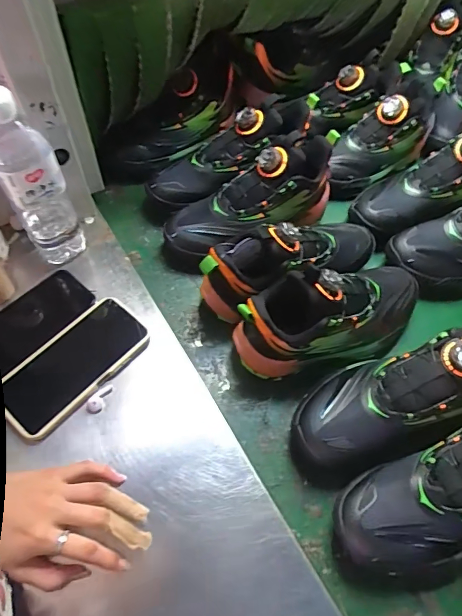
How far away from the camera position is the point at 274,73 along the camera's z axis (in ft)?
2.233

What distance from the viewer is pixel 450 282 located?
56.2 centimetres

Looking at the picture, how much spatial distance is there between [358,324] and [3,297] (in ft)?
1.393

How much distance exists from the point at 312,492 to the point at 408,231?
1.207 ft

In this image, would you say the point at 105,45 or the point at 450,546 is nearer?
the point at 450,546

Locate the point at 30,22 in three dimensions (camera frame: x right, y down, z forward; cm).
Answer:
(-17.7, -25.1, 37.1)

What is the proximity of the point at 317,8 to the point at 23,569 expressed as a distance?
0.791 meters

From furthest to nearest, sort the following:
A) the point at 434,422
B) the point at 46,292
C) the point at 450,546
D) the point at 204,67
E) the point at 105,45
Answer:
the point at 204,67 > the point at 46,292 > the point at 105,45 > the point at 434,422 > the point at 450,546

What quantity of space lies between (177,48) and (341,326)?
418 mm

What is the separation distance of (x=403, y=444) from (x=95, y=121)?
55.8 centimetres

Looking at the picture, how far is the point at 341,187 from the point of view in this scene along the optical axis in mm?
642

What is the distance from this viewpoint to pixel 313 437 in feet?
1.403

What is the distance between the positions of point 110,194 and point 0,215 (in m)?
0.162

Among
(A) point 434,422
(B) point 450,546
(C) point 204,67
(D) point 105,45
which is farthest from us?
(C) point 204,67

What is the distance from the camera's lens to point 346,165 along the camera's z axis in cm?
64.2

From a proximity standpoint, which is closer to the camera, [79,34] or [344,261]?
[79,34]

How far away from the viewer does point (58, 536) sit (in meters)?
0.349

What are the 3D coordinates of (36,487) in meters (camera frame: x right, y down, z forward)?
(-0.179, 0.166, 0.375)

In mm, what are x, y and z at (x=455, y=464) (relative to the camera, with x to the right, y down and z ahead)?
(213, 149, 392)

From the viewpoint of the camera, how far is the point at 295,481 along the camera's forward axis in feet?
1.479

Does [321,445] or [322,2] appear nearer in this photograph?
[321,445]

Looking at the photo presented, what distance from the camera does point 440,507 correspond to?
0.378 meters

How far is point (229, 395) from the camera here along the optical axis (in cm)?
49.8
